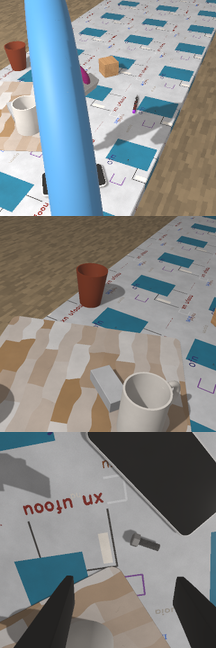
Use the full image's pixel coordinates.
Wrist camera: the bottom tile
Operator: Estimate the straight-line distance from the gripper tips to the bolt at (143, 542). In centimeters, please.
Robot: 11.8 cm
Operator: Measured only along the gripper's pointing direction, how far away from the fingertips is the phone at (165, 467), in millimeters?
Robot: 112 mm
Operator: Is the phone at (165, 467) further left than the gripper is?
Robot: no
